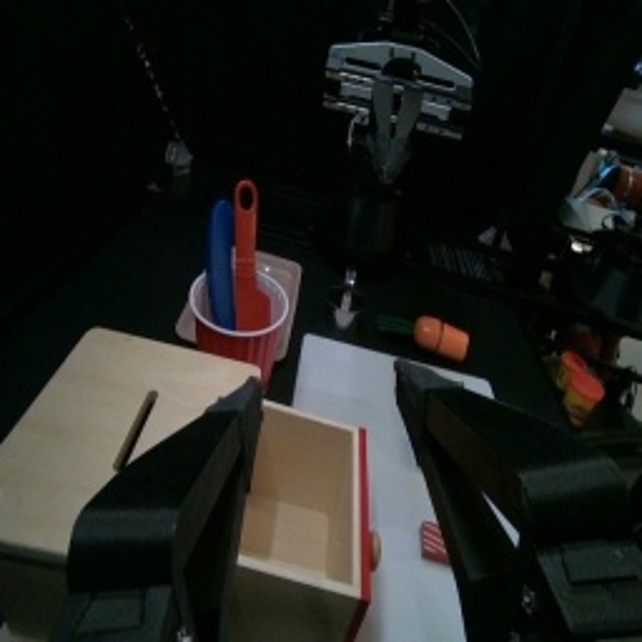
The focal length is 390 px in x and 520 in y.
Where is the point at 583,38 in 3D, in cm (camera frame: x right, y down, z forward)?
(47.2, -38.7, 70.5)

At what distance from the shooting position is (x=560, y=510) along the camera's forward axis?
71 millimetres

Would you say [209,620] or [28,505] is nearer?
[209,620]

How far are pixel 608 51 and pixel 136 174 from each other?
84.9cm

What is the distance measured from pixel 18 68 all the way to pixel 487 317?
27.30 inches

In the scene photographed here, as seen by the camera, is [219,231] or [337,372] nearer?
[219,231]

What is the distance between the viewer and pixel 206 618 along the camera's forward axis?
3.83 inches

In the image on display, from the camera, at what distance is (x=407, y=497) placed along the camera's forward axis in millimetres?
396

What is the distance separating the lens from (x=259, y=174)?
2.787ft

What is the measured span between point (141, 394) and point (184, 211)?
0.48 metres

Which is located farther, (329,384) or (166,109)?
(166,109)

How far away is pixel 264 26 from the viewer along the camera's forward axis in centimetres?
72.9

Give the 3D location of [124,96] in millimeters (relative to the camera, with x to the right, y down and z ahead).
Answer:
(-318, -274, 626)

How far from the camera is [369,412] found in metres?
0.47

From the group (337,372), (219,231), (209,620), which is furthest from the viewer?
(337,372)

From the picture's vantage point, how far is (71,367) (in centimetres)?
28.3

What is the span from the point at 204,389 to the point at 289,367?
8.04 inches

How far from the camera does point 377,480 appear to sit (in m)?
0.40

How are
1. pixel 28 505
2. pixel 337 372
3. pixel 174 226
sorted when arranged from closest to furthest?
1. pixel 28 505
2. pixel 337 372
3. pixel 174 226

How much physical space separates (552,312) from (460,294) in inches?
7.46

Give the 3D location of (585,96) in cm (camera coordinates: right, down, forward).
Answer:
(48.9, -31.7, 72.2)

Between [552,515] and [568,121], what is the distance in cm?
86.3

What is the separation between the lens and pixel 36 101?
0.46 m
